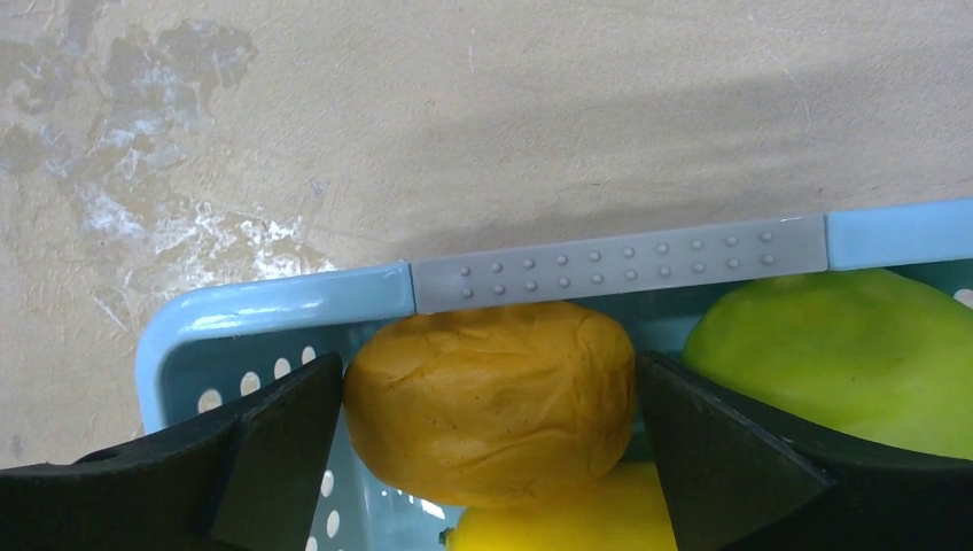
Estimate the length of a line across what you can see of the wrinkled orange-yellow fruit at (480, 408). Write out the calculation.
Actual size ≈ 8.3 cm
Endpoints: (346, 423), (634, 392)
Size in the image = √((634 - 346)² + (423 - 392)²) = 290 px
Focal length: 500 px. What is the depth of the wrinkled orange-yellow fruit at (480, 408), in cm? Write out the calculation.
Distance = focal length × actual size / size in the image = 500 × 8.3 / 290 = 14.3 cm
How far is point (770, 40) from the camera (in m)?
0.167
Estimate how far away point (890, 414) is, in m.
0.103
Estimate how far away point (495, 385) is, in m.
0.133
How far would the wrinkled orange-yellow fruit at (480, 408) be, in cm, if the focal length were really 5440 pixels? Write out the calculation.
Distance = focal length × actual size / size in the image = 5440 × 8.3 / 290 = 155.7 cm
